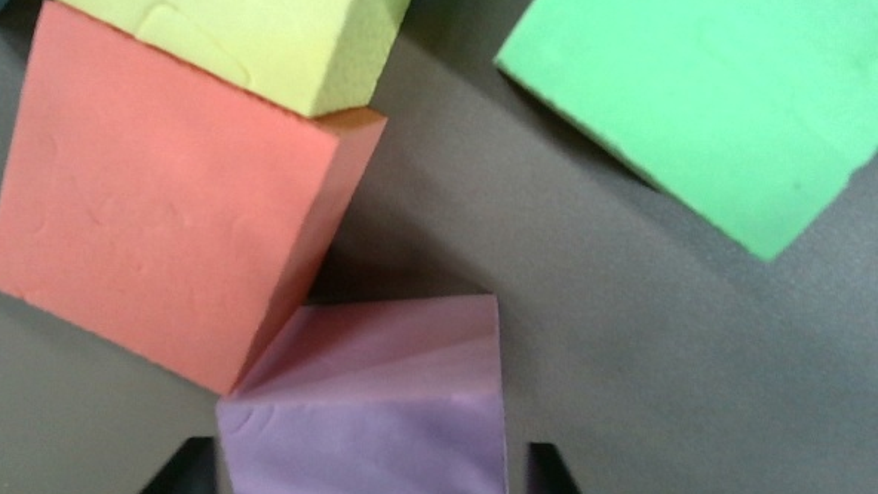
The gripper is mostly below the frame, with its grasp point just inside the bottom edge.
Give the end-effector-frame move to the pink block, all three parts. Answer in a sentence.
=> It needs 3.6cm left, 7.9cm up and 4.6cm back.
